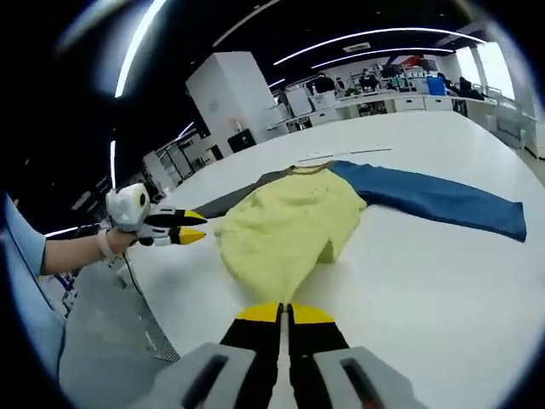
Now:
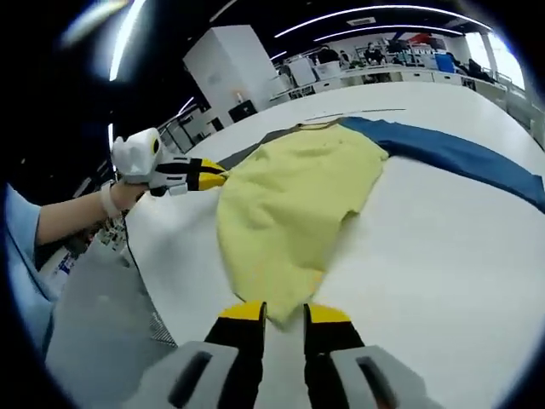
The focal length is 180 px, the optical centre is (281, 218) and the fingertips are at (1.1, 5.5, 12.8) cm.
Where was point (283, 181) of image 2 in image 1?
[274, 231]
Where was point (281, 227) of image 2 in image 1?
[271, 273]
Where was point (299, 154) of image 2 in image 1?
[289, 202]
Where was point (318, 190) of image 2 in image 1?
[303, 241]
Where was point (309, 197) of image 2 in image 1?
[294, 248]
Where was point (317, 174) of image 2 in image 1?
[303, 224]
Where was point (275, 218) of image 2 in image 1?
[265, 267]
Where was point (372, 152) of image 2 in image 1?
[353, 202]
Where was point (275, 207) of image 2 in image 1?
[266, 259]
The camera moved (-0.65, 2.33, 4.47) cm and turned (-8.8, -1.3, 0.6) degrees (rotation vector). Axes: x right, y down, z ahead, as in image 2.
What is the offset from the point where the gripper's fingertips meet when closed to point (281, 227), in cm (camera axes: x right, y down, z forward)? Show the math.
Match in image 1: (271, 273)
Lens distortion: too large to triangulate
Depth ~ 17.4 cm
Right of the camera = (x - centre x) * depth / focal length = (281 - 281) * 17.4 / 180 = 0.0 cm
Down from the camera = (y - centre y) * depth / focal length = (227 - 218) * 17.4 / 180 = 0.9 cm
From the fingertips = (right, down, depth) - fingertips = (0.0, 0.9, 17.4) - (1.1, 5.5, 12.8) = (-1.1, -4.6, 4.6) cm
Between the fingers? no
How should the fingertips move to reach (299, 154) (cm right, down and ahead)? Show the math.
Match in image 1: (289, 202)
Lens distortion: too large to triangulate
Depth ~ 26.2 cm
Right of the camera ~ 2.7 cm
Down from the camera ~ -9.8 cm
From the fingertips = (right, down, depth) - fingertips = (2.7, -9.8, 26.2) - (1.1, 5.5, 12.8) = (1.6, -15.3, 13.4) cm
Between the fingers? no
